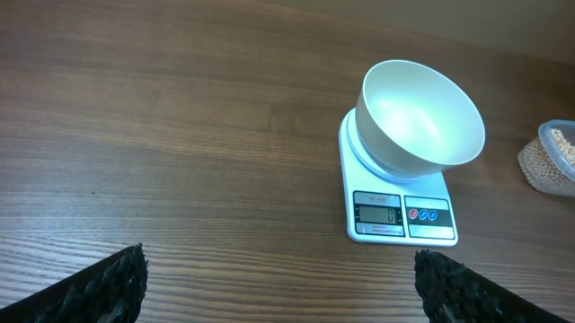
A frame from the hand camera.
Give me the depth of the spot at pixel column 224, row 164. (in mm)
about 378mm
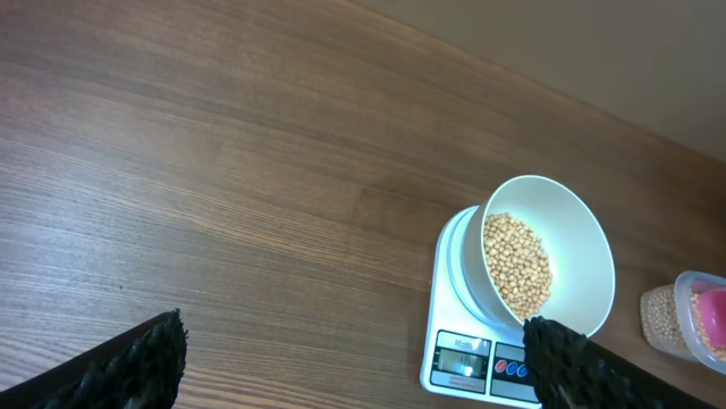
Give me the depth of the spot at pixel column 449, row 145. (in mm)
about 498mm
